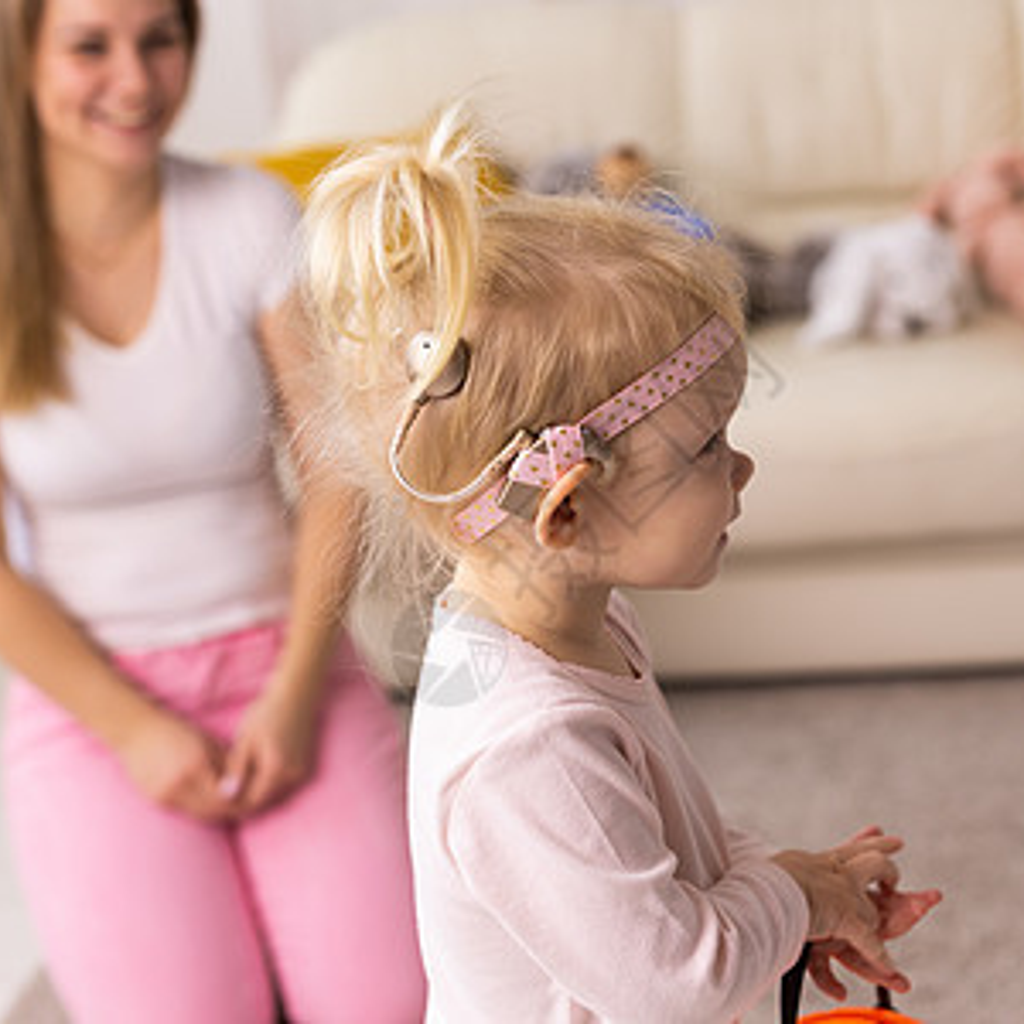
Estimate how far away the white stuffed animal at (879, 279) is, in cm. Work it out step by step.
Edges: (799, 334), (981, 302)
True span ~ 25.9 cm
Apparent span = sqrt((981 - 799)**2 + (334 - 302)**2) = 185 px
Focal length ~ 1760 px
Distance = focal length * true span / apparent span = 1760 * 25.9 / 185 = 246.4 cm
